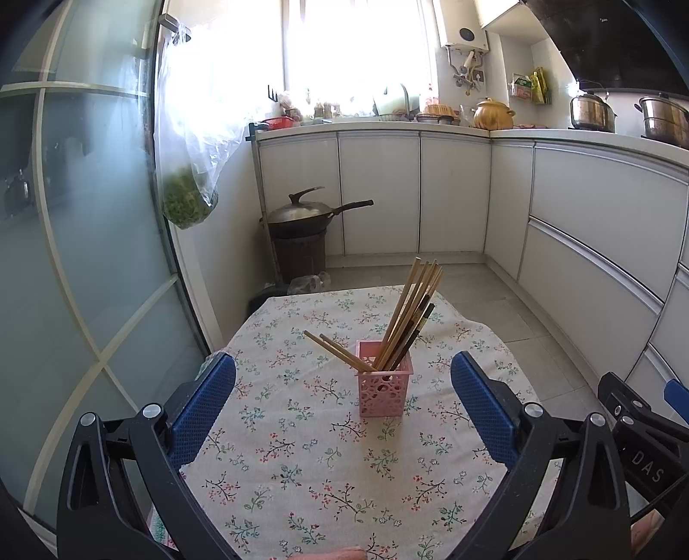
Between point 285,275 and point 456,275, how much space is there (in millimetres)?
891

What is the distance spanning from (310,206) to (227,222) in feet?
1.22

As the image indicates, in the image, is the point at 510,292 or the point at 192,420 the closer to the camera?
the point at 192,420

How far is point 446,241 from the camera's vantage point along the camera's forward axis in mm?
1376

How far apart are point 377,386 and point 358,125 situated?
117.9 cm

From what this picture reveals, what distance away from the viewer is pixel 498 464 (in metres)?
0.26

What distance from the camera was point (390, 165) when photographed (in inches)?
47.19

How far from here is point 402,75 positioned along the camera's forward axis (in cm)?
142.8

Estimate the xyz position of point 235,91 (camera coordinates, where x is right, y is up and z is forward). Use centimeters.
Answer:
(-44.9, 78.5, 82.3)

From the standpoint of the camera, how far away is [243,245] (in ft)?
3.45

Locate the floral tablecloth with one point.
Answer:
(301, 452)

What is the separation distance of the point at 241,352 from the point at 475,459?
480 millimetres

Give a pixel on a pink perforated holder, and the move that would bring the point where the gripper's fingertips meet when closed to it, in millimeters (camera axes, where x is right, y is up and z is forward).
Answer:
(385, 397), offset (58, -129, 219)

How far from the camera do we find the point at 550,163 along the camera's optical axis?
2.254ft

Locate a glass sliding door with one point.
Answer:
(77, 258)

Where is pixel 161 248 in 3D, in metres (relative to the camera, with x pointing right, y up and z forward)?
(-0.347, 0.064, 0.416)

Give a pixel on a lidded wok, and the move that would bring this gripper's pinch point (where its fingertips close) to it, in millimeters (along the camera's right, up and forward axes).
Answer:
(301, 213), offset (-176, 316, 923)

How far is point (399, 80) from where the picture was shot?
1310mm

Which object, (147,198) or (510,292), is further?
(510,292)

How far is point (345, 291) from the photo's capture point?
0.71 metres

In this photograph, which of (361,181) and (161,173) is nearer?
(161,173)
